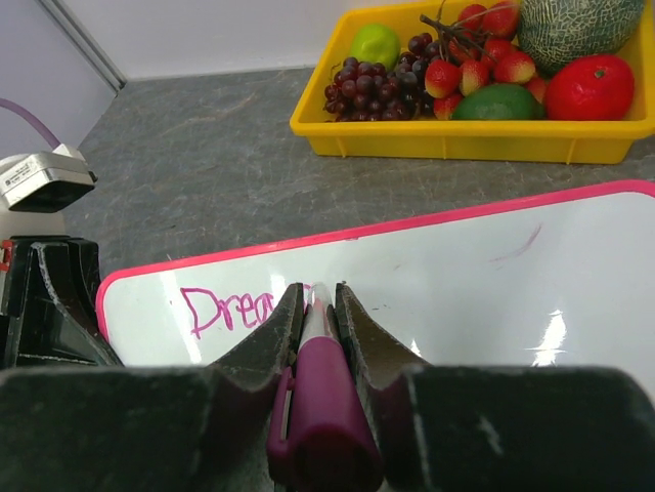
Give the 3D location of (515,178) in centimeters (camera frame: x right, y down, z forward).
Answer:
(20.4, -7.3, 42.8)

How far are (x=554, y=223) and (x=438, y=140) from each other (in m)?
0.259

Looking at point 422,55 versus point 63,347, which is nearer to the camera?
point 63,347

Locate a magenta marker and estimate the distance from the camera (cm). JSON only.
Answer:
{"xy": [319, 410], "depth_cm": 6.6}

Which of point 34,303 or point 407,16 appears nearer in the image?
point 34,303

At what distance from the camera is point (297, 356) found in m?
0.095

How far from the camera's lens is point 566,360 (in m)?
0.194

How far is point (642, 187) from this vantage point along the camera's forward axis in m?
0.188

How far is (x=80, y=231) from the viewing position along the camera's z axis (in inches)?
23.83

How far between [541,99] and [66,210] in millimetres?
699

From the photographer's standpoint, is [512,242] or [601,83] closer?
[512,242]

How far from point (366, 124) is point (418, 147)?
6.5 cm

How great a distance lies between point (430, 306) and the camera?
215 mm

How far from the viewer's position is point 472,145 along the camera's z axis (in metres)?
0.430

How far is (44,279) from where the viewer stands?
10.26 inches

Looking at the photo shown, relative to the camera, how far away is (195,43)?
0.723m

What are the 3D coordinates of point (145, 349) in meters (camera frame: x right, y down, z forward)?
(-0.121, 0.069, 0.268)

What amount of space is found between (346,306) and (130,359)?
0.214m
